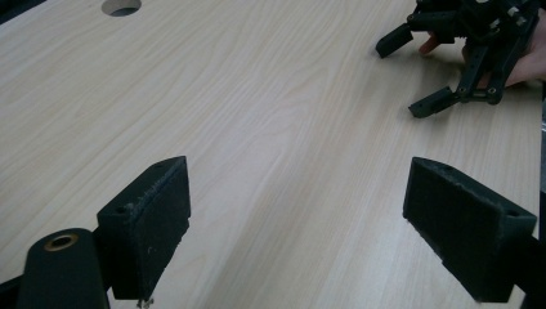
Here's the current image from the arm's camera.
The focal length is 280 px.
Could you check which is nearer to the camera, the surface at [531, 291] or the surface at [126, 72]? The surface at [531, 291] is nearer.
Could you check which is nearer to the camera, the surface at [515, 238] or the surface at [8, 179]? The surface at [515, 238] is nearer.
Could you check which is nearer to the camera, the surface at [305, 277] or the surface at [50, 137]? The surface at [305, 277] is nearer.
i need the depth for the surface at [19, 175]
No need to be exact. Close to 236 millimeters.
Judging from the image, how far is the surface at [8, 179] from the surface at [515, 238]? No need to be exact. I'd say 327 millimeters.
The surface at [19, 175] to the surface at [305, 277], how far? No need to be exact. Roughly 253 millimeters.
